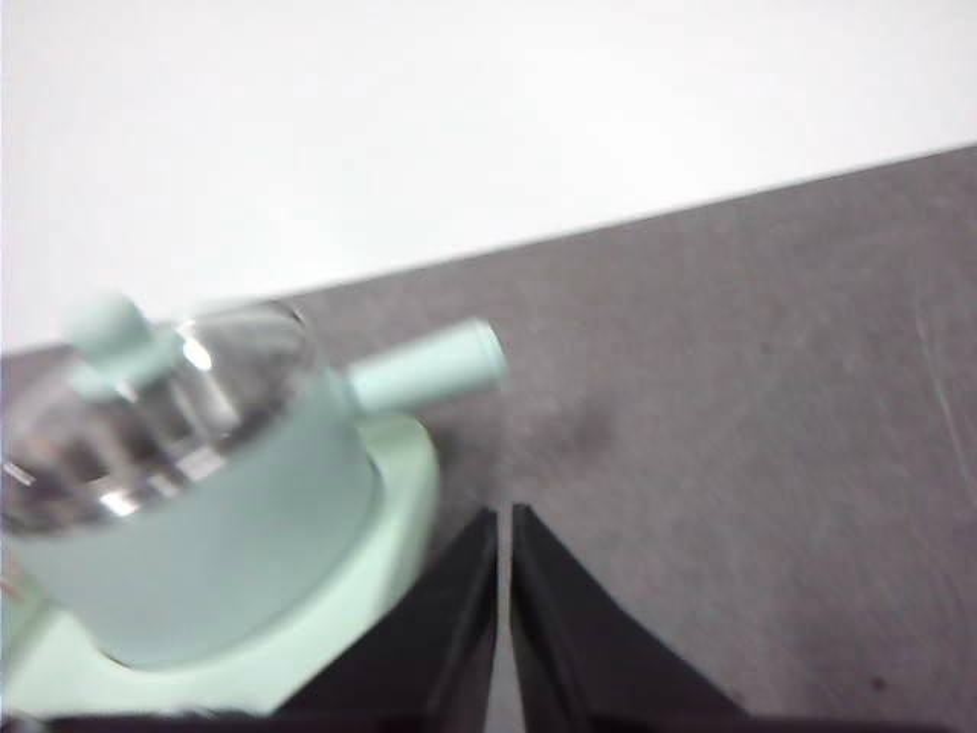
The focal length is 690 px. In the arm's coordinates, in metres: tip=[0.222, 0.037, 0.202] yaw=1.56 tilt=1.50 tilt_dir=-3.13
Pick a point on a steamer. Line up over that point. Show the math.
Steamer: pixel (185, 489)
Spot straight below the gripper: below the image
Error right in the image ≈ -0.137 m
Error up in the image ≈ 0.118 m
Image right, in the arm's axes = (cos(yaw), sin(yaw)) = (cos(1.56), sin(1.56)) = (0.011, 1.000)
Image up, in the arm's axes = (-sin(yaw), cos(yaw)) = (-1.000, 0.011)
Move = error right × image right + error up × image up = -0.137 × (0.011, 1.000) + 0.118 × (-1.000, 0.011) = (-0.120, -0.136) m
New position = tip + move = (0.222, 0.037) + (-0.120, -0.136) = (0.102, -0.099) m
Length of the move = √((-0.120)² + (-0.136)²) = 0.181 m
Lined up to begin with (within 0.02 m)? 0.181 ≥ 0.02, so no
